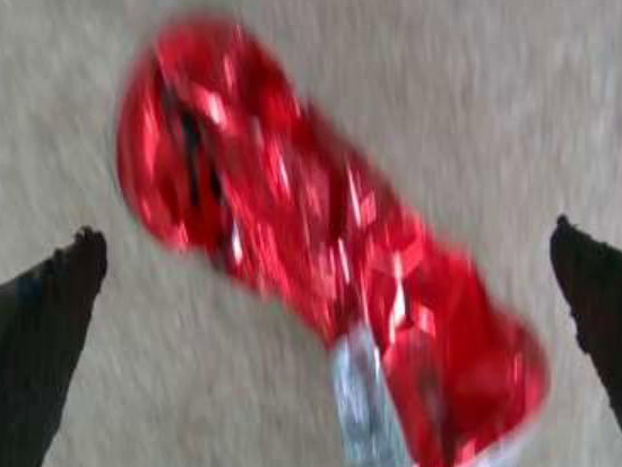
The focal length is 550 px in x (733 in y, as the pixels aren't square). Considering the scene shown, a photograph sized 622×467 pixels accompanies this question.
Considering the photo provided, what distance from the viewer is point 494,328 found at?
0.448ft

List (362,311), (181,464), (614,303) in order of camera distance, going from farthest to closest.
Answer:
(181,464) → (362,311) → (614,303)

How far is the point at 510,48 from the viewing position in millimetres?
186

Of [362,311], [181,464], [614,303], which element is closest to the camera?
[614,303]

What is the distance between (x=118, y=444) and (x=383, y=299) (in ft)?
0.331

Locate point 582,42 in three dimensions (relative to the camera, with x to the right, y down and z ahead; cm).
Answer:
(8.9, -4.7, 18.6)

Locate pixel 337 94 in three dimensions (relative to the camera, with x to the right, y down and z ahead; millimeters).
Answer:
(9, -35, 186)

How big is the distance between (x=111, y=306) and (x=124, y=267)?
11 millimetres

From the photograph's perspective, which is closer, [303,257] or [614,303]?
[614,303]

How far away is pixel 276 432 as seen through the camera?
0.585ft

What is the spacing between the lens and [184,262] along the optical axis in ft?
0.598

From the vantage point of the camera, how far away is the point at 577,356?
0.587ft

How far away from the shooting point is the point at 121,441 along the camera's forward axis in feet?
0.587

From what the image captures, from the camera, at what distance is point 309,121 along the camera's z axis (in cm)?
14.6

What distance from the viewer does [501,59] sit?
7.32 inches

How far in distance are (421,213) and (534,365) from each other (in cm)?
5.8

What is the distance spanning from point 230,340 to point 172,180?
53mm

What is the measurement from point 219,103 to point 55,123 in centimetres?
8.3

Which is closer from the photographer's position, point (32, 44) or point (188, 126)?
point (188, 126)

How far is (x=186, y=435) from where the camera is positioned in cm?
17.9

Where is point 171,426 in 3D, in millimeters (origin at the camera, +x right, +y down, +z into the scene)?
(-46, 48, 179)

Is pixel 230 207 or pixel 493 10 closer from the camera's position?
pixel 230 207
